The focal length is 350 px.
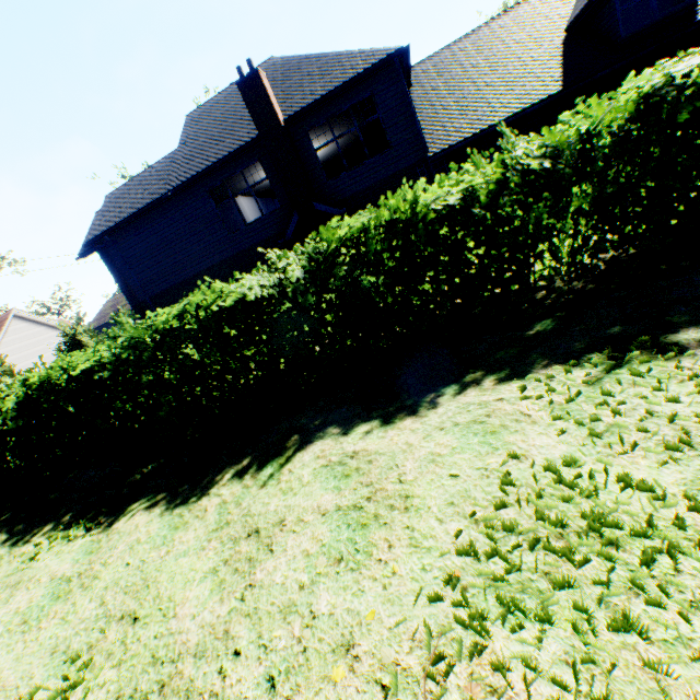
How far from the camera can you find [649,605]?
1.71 m

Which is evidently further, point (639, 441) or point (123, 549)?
point (123, 549)

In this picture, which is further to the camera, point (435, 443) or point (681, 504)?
point (435, 443)

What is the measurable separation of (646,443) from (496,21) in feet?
64.9

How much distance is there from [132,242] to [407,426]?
701 inches

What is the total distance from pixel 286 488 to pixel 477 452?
214 cm

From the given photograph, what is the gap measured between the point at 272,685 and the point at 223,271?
53.4ft

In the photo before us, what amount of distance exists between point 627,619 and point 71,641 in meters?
4.64

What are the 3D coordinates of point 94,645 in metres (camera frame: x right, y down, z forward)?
(-2.36, 2.73, 3.23)

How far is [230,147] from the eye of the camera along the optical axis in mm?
14383

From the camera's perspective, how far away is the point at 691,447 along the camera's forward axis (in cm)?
243

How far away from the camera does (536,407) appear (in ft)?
10.8

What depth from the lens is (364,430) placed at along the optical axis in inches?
163

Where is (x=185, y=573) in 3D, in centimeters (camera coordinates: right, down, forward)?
(-169, 229, 359)

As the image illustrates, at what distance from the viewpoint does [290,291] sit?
527 centimetres

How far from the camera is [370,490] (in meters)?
3.15

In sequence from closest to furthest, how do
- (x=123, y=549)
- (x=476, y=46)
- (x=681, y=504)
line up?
(x=681, y=504) → (x=123, y=549) → (x=476, y=46)

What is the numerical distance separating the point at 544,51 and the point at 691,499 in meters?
16.7

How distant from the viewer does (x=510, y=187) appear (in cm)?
498

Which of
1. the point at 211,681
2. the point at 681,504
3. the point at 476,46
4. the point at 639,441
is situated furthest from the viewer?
the point at 476,46

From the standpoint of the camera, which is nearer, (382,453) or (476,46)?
(382,453)

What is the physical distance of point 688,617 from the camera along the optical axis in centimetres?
161

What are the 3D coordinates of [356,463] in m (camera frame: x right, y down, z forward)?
(0.06, 1.17, 3.61)
